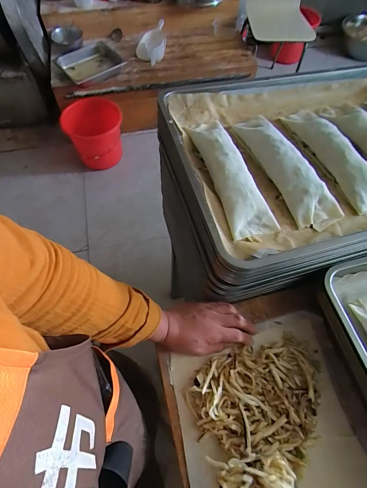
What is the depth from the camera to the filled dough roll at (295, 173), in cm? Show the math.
Edges: (253, 118), (326, 228)
True size across the line of sight ≈ 23.9 cm
Apparent size = sqrt((326 - 253)^2 + (228 - 118)^2) = 132 px
Focal length ≈ 280 px
Distance = focal length * true size / apparent size = 280 * 23.9 / 132 = 50.7 cm
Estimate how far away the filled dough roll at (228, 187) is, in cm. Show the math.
Edges: (207, 123), (257, 236)
True size across the line of sight ≈ 21.6 cm
Apparent size = sqrt((257 - 207)^2 + (236 - 123)^2) = 124 px
Distance = focal length * true size / apparent size = 280 * 21.6 / 124 = 48.8 cm
